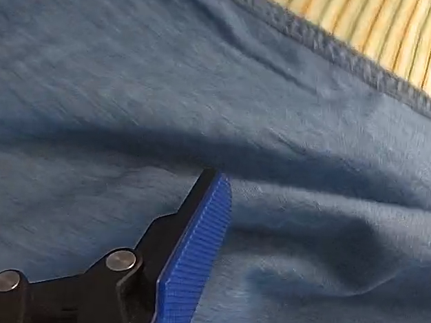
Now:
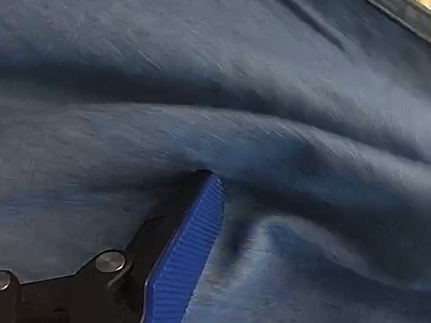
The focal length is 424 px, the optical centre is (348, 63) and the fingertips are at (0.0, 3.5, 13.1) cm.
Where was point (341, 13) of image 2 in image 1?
[316, 74]
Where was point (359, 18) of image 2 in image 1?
[332, 79]
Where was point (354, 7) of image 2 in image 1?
[327, 69]
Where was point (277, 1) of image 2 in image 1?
[257, 64]
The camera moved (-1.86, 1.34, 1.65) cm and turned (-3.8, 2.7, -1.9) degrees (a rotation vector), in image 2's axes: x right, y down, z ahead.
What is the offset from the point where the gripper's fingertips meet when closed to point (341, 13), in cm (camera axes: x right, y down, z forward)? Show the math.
In image 1: (316, 74)
Lens distortion: small
Without the rotation = (316, 74) rotated by (3.8, -2.7, 1.9) degrees = (296, 44)
Parallax in x = 296 − 341 = -45 px
Pixels from centre = 296 − 348 = -52 px
Depth = (focal length × move right − pixels from centre × move ahead) ÷ parallax = (424 × (-1.86) − (-52) × 1.65) ÷ (-45) = (-788.64 − (-85.8)) ÷ (-45) = -702.84 ÷ (-45) = 15.6 cm
Right of the camera = (x − centre x) × depth ÷ focal length = (341 − 348) × 15.6 ÷ 424 = -0.3 cm
Down from the camera = (y − centre y) × depth ÷ focal length = (13 − 63) × 15.6 ÷ 424 = -1.8 cm
Offset = (right, down, depth) − fingertips = (-0.3, -1.8, 15.6) − (0.0, 3.5, 13.1) = (-0.3, -5.3, 2.5) cm
Between the fingers? no
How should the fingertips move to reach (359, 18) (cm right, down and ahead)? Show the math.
In image 1: (332, 79)
Lens distortion: small
Without the rotation = (332, 79) rotated by (3.8, -2.7, 1.9) degrees = (312, 50)
Parallax in x = 312 − 359 = -47 px
Pixels from centre = 312 − 348 = -36 px
Depth = (focal length × move right − pixels from centre × move ahead) ÷ parallax = (424 × (-1.86) − (-36) × 1.65) ÷ (-47) = (-788.64 − (-59.4)) ÷ (-47) = -729.24 ÷ (-47) = 15.5 cm
Right of the camera = (x − centre x) × depth ÷ focal length = (359 − 348) × 15.5 ÷ 424 = 0.4 cm
Down from the camera = (y − centre y) × depth ÷ focal length = (18 − 63) × 15.5 ÷ 424 = -1.6 cm
Offset = (right, down, depth) − fingertips = (0.4, -1.6, 15.5) − (0.0, 3.5, 13.1) = (0.4, -5.1, 2.4) cm
Between the fingers? no
